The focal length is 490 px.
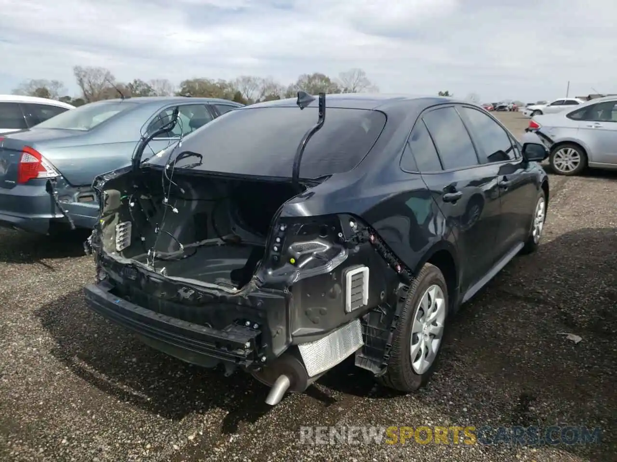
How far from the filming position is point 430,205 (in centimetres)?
272

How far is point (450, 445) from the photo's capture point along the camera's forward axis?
2414 millimetres

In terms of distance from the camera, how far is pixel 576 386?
2871mm

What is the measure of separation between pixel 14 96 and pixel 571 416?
9018mm

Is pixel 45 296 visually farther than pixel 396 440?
Yes

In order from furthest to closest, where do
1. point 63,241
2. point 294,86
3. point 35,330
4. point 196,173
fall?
point 294,86 → point 63,241 → point 35,330 → point 196,173

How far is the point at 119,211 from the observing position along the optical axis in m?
3.13

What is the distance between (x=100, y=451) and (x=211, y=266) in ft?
3.98

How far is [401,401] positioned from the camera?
2762 mm

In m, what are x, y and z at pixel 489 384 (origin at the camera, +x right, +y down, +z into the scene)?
(1.08, 0.91, 2.90)

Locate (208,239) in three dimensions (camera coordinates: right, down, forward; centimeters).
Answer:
(-69, 6, 339)

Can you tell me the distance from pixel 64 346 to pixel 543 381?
10.4ft

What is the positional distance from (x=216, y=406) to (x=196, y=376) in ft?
1.21

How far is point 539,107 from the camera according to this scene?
37094 millimetres

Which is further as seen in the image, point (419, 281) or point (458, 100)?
point (458, 100)

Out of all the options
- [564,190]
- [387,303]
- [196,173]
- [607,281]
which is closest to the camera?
[387,303]

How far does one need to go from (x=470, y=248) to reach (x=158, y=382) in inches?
84.8

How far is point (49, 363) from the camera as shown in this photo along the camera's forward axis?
3.21m

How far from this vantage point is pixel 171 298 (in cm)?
241

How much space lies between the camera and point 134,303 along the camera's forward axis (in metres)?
2.64

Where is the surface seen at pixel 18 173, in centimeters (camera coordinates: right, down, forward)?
(-280, -55, 471)

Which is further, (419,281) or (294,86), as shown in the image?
(294,86)

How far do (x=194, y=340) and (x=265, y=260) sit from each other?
50cm
